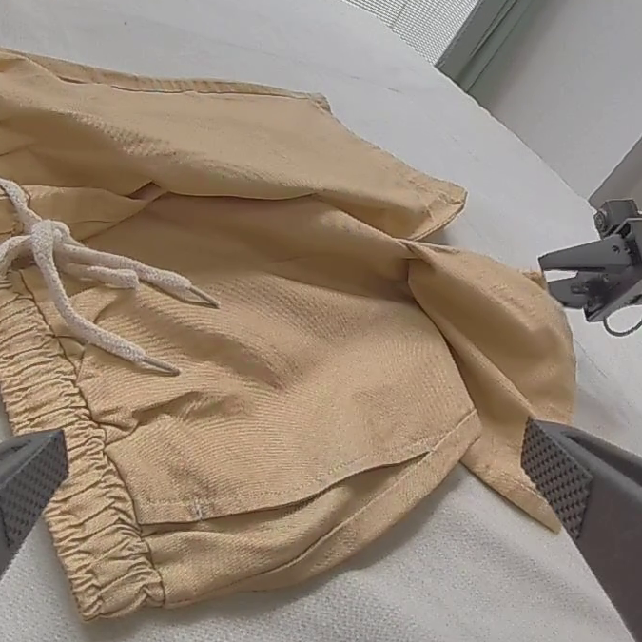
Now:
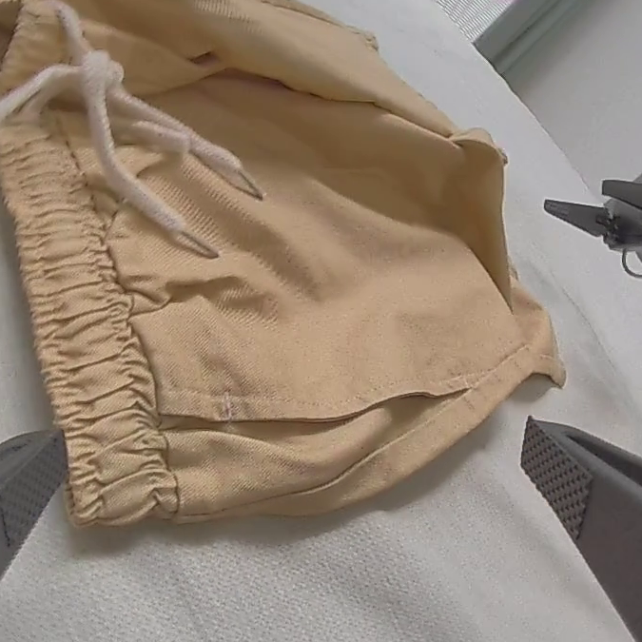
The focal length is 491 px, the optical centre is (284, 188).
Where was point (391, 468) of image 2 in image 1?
[355, 537]
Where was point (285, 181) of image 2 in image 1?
[240, 280]
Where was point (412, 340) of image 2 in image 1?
[370, 415]
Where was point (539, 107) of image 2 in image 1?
[511, 114]
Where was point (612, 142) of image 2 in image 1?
[588, 130]
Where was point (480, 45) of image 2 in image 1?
[444, 64]
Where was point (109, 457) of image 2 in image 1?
[102, 565]
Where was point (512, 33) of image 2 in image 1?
[475, 42]
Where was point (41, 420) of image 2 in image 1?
[47, 541]
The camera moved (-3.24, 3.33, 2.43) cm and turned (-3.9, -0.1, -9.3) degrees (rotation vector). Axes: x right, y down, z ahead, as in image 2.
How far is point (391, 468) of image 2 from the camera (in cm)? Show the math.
Match in image 1: (355, 537)
Lens distortion: too large to triangulate
Estimated depth ≈ 17.0 cm
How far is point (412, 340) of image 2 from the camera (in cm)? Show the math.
Match in image 1: (370, 415)
Lens distortion: too large to triangulate
Estimated depth ≈ 22.5 cm
